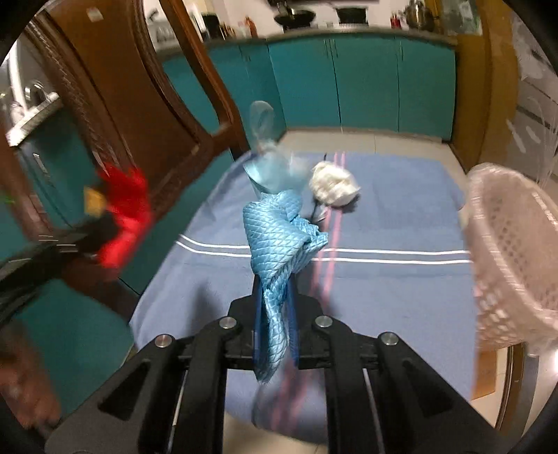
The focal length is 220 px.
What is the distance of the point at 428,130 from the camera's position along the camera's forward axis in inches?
43.41

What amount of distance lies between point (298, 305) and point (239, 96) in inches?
45.32

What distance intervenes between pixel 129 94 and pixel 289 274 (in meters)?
0.316

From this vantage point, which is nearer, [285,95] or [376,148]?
[376,148]

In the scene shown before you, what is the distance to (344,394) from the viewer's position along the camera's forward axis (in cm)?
4.2

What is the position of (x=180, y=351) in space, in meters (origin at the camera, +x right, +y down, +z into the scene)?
(-0.036, 0.046, 0.065)

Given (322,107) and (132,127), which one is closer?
(132,127)

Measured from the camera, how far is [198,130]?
32.2cm

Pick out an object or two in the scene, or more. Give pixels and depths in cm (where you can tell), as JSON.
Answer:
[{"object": "white perforated plastic basket", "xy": [506, 244]}, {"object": "crumpled white tissue ball", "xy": [335, 189], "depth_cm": 27.7}, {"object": "quilted light-blue plastic wrapper", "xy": [279, 231], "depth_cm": 13.3}]

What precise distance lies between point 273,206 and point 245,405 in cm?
18.0

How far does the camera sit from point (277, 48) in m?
1.079

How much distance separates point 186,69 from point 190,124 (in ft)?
1.857

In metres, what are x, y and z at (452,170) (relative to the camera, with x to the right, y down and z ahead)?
(1.039, -0.330, 0.914)

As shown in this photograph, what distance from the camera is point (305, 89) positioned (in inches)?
49.95

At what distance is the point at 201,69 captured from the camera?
310 mm

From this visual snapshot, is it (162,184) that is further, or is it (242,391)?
(162,184)

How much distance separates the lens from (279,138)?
4.875 ft

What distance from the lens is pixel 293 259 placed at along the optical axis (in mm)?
126
